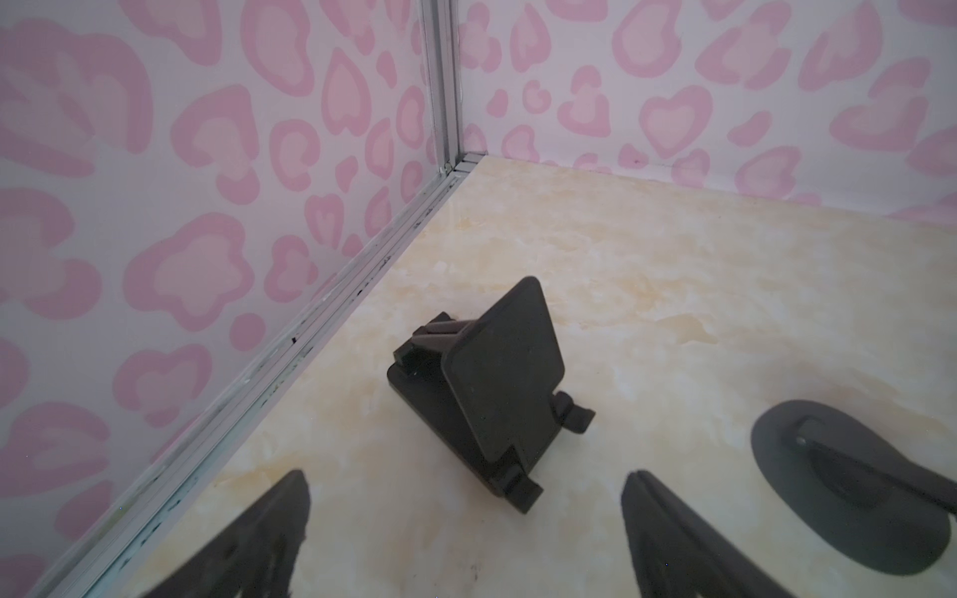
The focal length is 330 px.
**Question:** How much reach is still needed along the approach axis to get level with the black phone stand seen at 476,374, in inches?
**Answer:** About 2.4 in.

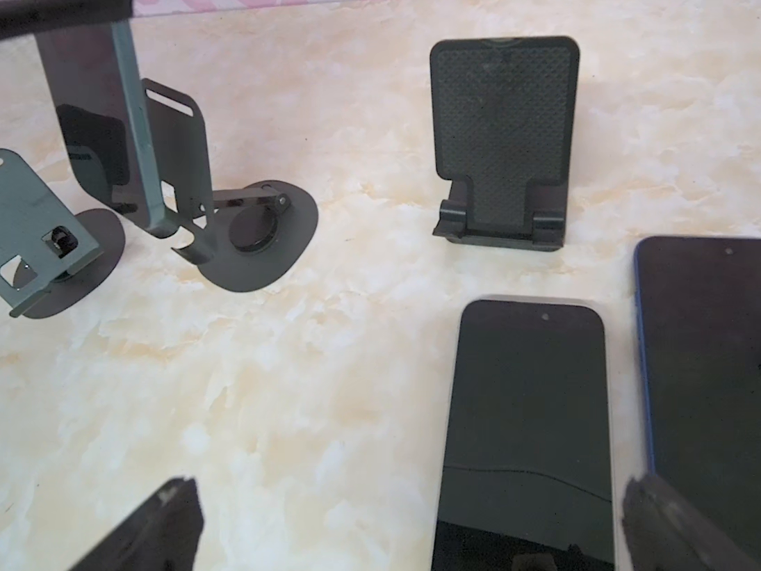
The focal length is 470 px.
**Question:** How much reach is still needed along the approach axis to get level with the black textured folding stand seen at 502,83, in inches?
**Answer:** About 6.4 in.

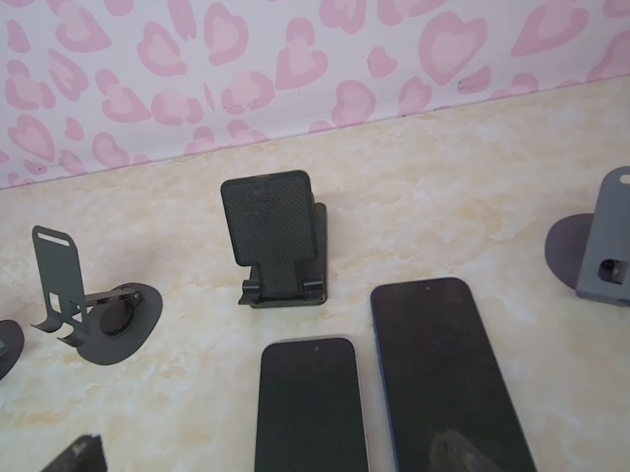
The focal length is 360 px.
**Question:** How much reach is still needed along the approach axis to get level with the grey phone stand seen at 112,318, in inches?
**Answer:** About 8.5 in.

